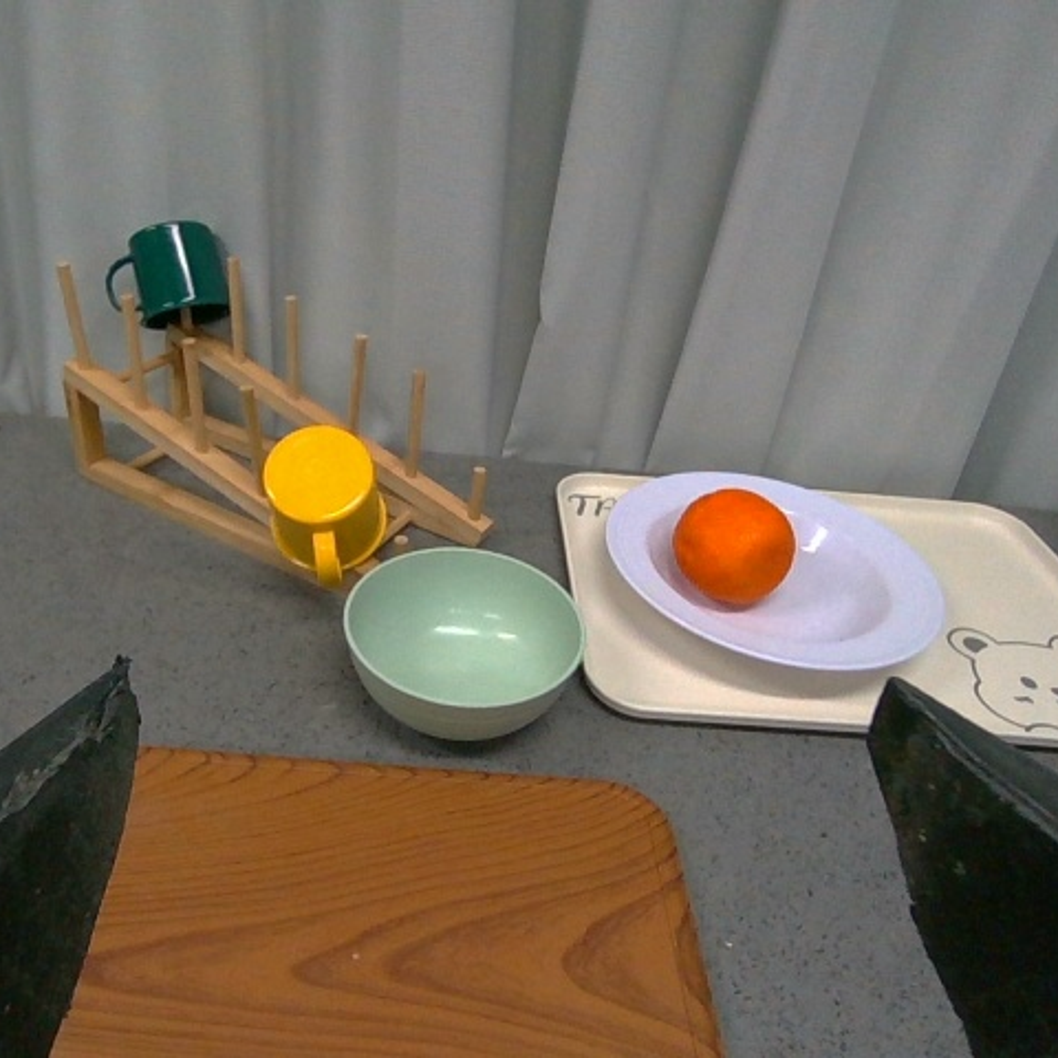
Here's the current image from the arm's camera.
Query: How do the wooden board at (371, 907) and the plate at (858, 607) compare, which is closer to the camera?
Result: The wooden board
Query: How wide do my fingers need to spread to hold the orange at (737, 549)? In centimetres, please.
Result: 7.9cm
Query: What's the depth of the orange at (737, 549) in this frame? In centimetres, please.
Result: 56.7cm
